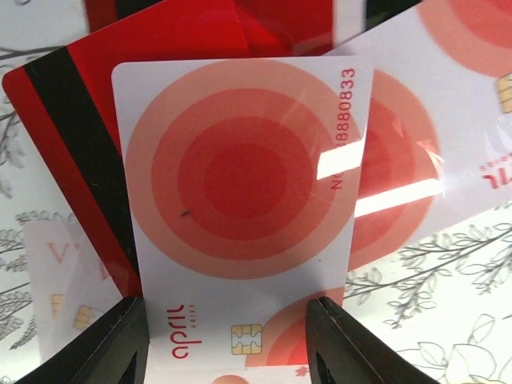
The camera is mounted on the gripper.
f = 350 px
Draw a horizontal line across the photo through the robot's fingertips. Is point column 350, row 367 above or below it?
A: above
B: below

B

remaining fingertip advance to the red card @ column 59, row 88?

0.9 cm.

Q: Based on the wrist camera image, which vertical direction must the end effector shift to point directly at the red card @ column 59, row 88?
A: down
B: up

B

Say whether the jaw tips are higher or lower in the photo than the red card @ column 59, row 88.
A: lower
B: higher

A

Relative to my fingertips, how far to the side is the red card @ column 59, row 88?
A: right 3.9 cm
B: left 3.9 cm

B

